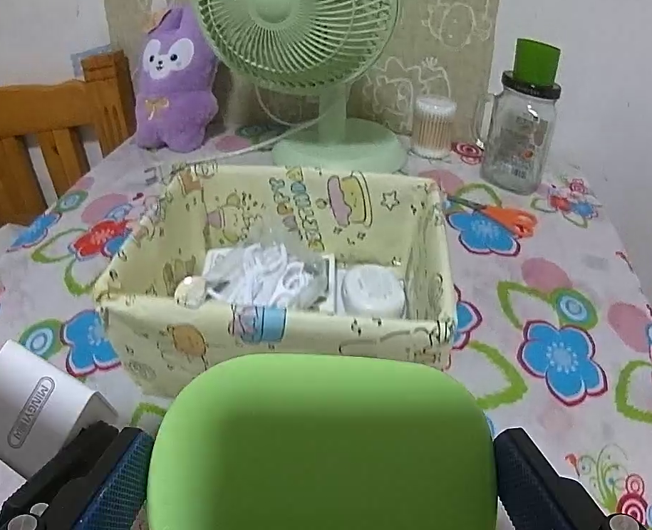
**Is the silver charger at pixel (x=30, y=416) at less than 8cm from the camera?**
No

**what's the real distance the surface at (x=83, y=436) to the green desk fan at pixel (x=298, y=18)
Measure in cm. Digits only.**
37.8

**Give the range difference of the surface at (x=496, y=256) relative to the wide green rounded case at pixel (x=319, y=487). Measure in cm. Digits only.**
30.7

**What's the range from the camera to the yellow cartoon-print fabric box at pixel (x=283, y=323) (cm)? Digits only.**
20.6

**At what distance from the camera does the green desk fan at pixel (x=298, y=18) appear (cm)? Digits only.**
36.0

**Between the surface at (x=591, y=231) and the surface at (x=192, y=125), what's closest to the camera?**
surface at (x=591, y=231)

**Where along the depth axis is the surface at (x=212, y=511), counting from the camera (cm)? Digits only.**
8.9

